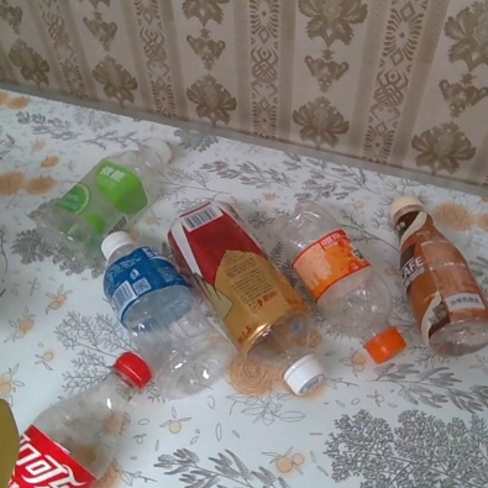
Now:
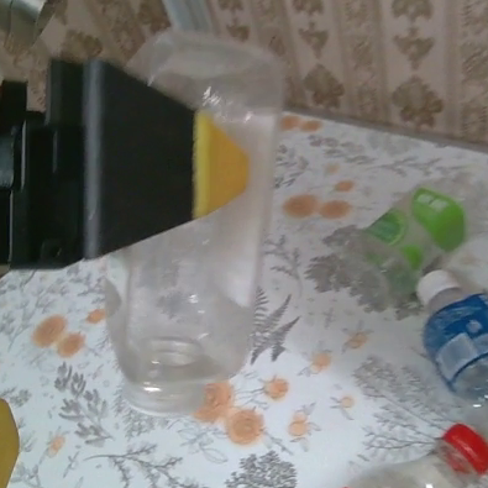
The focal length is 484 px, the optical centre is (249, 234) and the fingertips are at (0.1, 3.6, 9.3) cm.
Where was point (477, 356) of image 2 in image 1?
[136, 297]
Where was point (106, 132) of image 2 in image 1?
out of view
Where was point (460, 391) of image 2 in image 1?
[129, 326]
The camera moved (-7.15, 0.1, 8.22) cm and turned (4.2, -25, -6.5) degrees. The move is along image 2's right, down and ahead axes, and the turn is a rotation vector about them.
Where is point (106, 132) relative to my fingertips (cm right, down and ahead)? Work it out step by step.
In image 1: out of view, so can't triangulate
Depth by eye ≈ 14.6 cm
Right of the camera = (x - centre x) * depth / focal length = (106 - 249) * 14.6 / 484 = -4.3 cm
Down from the camera = (y - centre y) * depth / focal length = (132 - 234) * 14.6 / 484 = -3.1 cm
Offset = (right, down, depth) - fingertips = (-4.3, -3.1, 14.6) - (0.1, 3.6, 9.3) = (-4.4, -6.7, 5.3) cm
Between the fingers? no
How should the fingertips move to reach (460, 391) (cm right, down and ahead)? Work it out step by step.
In image 1: (129, 326)
Lens distortion: small
With the camera's turn undone = (129, 326) rotated by (-4.2, 25, 6.5) degrees = (331, 360)
Shift in x = 331 - 460 = -129 px
Pixels from centre = 331 - 249 = 82 px
Depth = (focal length * move right - pixels from centre * move ahead) / shift = (484 * (-7.15) - 82 * 8.22) / (-129) = (-3460.6 - 674.04) / (-129) = -4134.64 / (-129) = 32.1 cm
Right of the camera ≈ 14.1 cm
Down from the camera ≈ 10.5 cm
Offset = (right, down, depth) - fingertips = (14.1, 10.5, 32.1) - (0.1, 3.6, 9.3) = (14.0, 6.9, 22.8) cm
Between the fingers? no
